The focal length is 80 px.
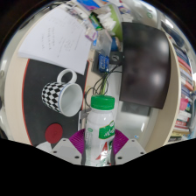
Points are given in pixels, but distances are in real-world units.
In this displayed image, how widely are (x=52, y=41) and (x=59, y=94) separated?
0.16 meters

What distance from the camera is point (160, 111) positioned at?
1.385 ft

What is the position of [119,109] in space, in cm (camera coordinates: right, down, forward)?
(15.7, 9.2, 55.5)

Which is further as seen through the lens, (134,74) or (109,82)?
(109,82)

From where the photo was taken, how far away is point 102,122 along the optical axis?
0.312 feet

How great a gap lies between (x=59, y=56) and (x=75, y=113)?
172 mm

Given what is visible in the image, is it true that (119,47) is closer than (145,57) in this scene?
No

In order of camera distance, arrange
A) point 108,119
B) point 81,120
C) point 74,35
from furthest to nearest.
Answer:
point 81,120, point 74,35, point 108,119

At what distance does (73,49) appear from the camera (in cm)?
22.2

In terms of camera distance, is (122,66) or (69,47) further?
(122,66)

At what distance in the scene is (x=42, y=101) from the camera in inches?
6.64

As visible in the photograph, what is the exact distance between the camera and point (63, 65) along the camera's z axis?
0.21 m

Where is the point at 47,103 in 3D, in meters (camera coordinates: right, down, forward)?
(-0.124, 0.015, 0.156)

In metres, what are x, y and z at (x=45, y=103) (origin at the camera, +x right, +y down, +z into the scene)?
(-0.143, 0.016, 0.167)

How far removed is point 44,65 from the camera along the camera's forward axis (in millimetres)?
151

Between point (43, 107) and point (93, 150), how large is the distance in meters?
0.17

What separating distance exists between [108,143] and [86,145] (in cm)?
3.4

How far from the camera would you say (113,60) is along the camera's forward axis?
0.48m

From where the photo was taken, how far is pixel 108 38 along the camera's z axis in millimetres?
371

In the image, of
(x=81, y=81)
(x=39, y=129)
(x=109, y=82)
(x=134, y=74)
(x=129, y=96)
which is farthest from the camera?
(x=109, y=82)

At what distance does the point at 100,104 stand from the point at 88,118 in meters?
0.03

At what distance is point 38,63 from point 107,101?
19.1 centimetres

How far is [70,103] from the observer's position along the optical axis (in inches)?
7.90
